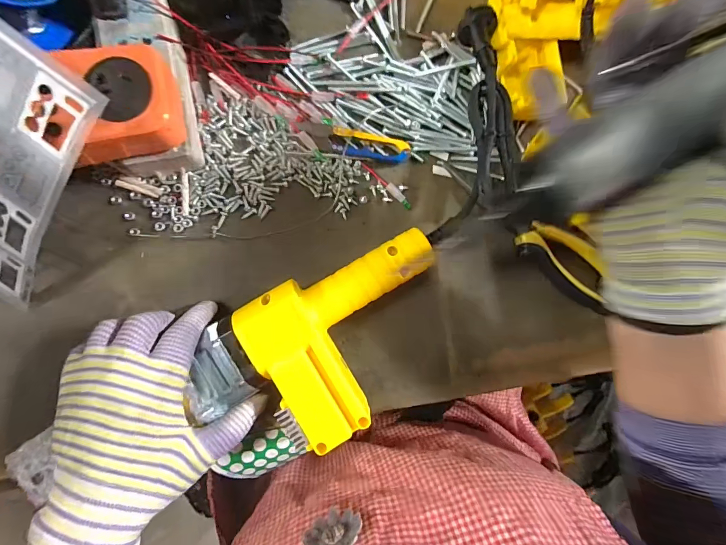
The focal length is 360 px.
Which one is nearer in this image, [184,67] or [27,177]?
[27,177]

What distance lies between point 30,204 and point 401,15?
0.324 metres

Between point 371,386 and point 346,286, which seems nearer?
point 346,286

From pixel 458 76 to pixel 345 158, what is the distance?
5.05 inches

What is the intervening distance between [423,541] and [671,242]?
21.1 cm

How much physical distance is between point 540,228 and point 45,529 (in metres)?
0.398

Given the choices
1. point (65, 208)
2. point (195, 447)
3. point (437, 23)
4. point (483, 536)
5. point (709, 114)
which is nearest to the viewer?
point (709, 114)

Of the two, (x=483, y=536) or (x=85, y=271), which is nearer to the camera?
(x=483, y=536)

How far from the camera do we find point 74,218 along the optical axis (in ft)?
0.925

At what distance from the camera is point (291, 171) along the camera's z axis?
0.982ft

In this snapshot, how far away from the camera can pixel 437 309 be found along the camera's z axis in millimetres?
313

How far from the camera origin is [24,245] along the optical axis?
0.772 ft

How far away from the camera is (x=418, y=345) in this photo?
310 mm

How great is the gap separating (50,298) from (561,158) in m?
0.365

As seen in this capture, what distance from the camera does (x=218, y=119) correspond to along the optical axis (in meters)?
0.296

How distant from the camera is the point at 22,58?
0.637ft

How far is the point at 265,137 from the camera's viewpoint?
0.301 metres

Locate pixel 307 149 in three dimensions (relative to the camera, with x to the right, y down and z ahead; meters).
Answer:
(-0.046, -0.103, 0.298)

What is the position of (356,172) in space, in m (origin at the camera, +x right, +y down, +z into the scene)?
(-0.006, -0.087, 0.310)

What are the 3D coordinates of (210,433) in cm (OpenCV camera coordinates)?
(-10.6, 11.1, 24.8)

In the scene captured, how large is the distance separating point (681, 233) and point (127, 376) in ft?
1.059

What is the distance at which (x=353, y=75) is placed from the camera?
31.2 centimetres

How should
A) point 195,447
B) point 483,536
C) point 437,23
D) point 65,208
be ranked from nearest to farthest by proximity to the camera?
point 483,536
point 195,447
point 65,208
point 437,23
